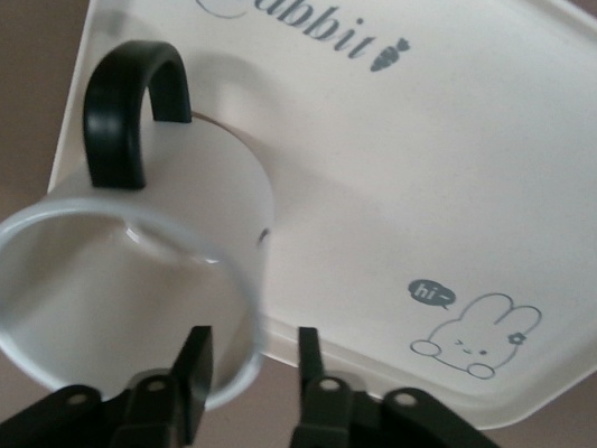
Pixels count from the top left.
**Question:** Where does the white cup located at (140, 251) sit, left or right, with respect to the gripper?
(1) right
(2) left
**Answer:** (2)

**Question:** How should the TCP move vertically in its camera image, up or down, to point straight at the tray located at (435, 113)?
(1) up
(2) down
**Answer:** (1)

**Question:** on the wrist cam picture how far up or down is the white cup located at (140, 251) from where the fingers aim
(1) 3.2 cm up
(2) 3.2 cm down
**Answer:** (1)

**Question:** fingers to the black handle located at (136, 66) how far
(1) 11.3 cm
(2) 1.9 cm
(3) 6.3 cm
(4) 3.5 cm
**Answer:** (1)

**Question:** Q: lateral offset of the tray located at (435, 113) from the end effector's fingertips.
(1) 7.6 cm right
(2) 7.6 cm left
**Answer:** (1)

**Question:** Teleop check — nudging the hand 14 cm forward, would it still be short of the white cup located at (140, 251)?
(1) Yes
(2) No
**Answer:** (2)

